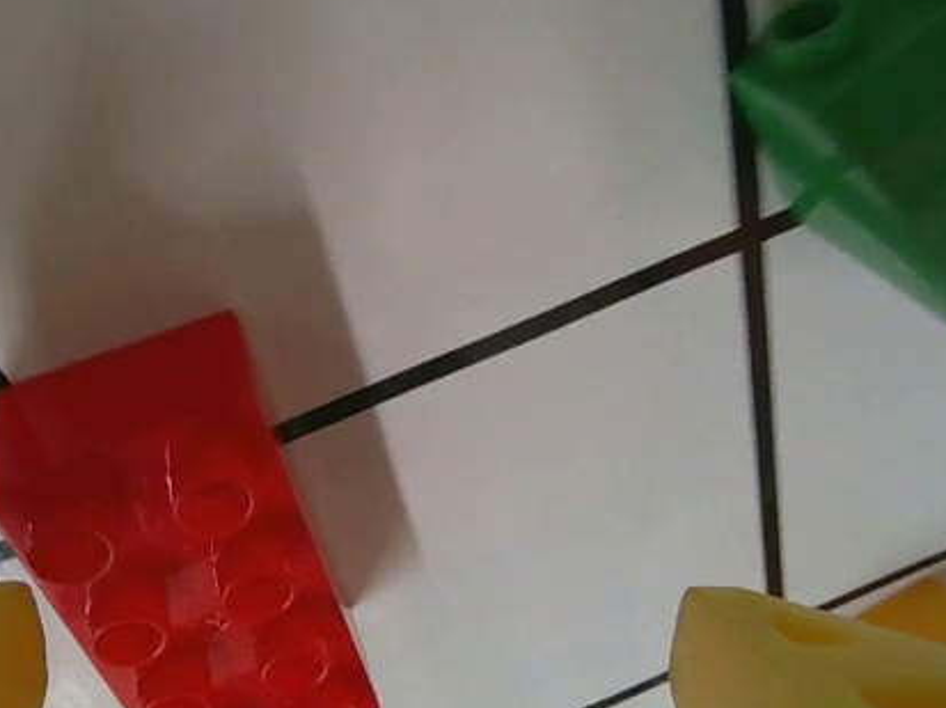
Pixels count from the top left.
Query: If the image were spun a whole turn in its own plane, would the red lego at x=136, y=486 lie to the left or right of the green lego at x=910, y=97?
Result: left
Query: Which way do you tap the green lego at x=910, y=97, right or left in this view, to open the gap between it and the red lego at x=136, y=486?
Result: right
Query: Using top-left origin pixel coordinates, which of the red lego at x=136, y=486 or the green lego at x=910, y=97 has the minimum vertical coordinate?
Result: the green lego
